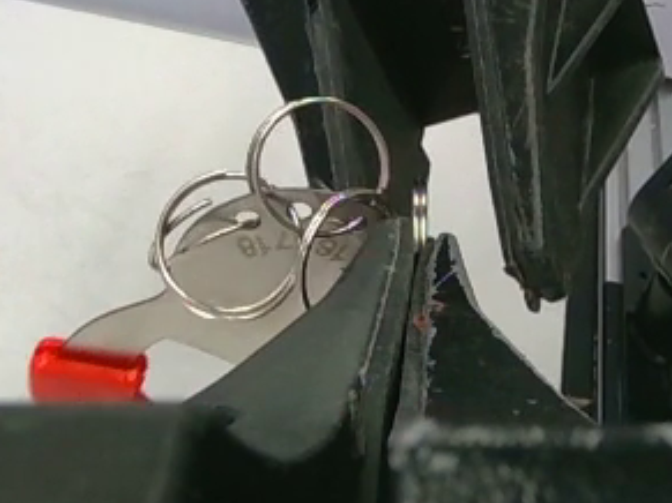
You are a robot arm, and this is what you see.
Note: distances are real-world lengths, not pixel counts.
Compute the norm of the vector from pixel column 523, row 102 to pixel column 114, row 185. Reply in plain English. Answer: Measured point to point, pixel column 523, row 102 and pixel column 114, row 185 are 54.5 centimetres apart.
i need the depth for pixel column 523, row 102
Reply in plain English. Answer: From where the picture was taken, pixel column 523, row 102 is about 15.8 centimetres away.
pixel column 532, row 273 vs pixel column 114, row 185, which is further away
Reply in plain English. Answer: Of pixel column 532, row 273 and pixel column 114, row 185, the more remote from the camera is pixel column 114, row 185.
